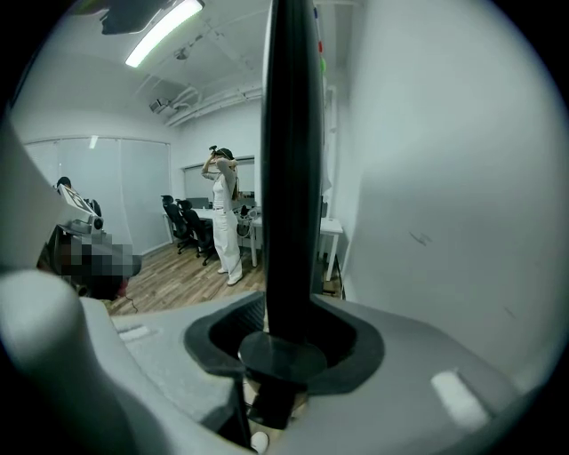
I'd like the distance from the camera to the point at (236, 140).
approximately 2.57 m
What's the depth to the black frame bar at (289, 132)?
approximately 0.06 m
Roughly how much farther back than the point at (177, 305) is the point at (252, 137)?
approximately 0.90 m
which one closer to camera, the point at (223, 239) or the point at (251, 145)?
the point at (223, 239)
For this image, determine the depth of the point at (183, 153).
approximately 2.88 m
